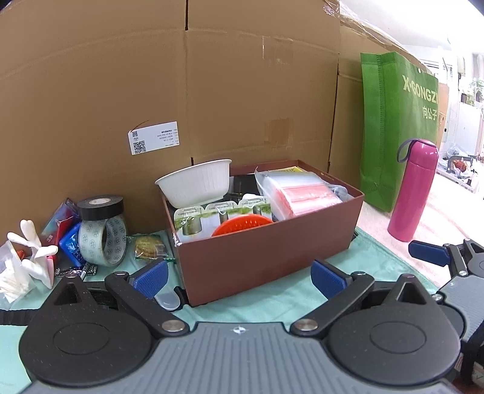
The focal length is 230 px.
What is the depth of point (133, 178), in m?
0.331
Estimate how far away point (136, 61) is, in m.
0.250
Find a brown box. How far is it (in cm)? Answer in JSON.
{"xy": [222, 265], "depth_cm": 24.0}
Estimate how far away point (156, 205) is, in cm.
36.9
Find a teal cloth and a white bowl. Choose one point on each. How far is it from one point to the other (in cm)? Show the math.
Teal cloth: pixel (283, 300), depth: about 26.6 cm
White bowl: pixel (200, 184), depth: about 27.4 cm
Offset across the image: about 17.9 cm
Depth offset = 27.4 - 26.6 = 0.8 cm
Straight-line distance = sqrt(offset across the image^2 + depth offset^2) = sqrt(17.9^2 + 0.8^2) = 17.9 cm
